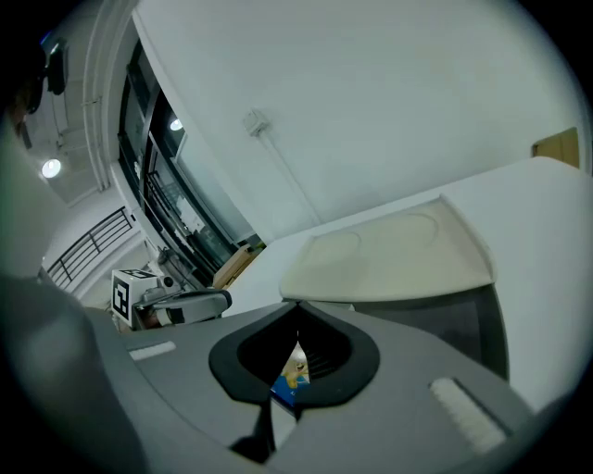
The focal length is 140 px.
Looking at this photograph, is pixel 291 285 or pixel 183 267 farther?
pixel 183 267

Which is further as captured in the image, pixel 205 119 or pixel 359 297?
pixel 205 119

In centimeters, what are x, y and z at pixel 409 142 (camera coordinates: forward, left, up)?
(33.4, -34.3, 29.2)

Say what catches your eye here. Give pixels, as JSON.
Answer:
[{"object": "package", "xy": [295, 376]}]

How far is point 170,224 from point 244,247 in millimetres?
2383

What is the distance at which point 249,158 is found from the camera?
0.561 m

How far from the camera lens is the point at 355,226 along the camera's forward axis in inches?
8.74

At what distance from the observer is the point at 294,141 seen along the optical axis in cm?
46.7

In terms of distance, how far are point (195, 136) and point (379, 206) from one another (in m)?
0.939

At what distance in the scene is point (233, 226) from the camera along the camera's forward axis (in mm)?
1375

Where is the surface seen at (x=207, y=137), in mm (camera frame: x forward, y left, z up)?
(553, 479, 490)

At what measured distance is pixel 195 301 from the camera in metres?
0.132

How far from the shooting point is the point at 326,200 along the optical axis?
21.98 inches

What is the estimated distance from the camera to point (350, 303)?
0.129 meters

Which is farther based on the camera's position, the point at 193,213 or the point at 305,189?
the point at 193,213

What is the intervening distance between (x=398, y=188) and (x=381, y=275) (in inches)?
17.75

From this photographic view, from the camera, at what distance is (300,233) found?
0.604m

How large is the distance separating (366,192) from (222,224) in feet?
4.813
